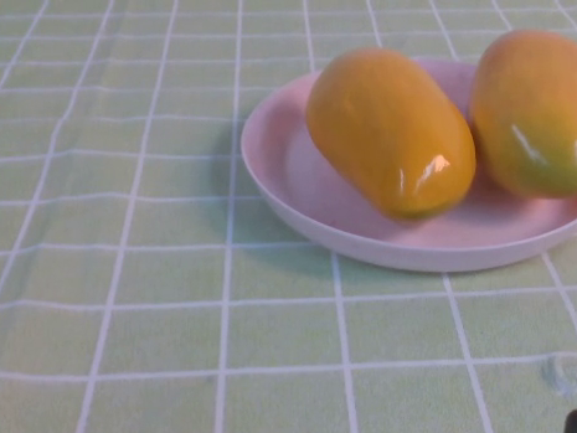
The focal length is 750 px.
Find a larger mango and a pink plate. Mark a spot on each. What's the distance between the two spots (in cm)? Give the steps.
Larger mango: pixel (386, 127), depth ≈ 32.9 cm
Pink plate: pixel (494, 228), depth ≈ 35.5 cm
Difference in the image plane ≈ 6.7 cm
Depth difference = 35.5 - 32.9 = 2.6 cm
Distance = √(difference in the image plane² + depth difference²) = √(6.7² + 2.6²) = 7.2 cm
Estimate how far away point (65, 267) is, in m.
0.334
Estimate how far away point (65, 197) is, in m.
0.375
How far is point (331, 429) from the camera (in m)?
0.267
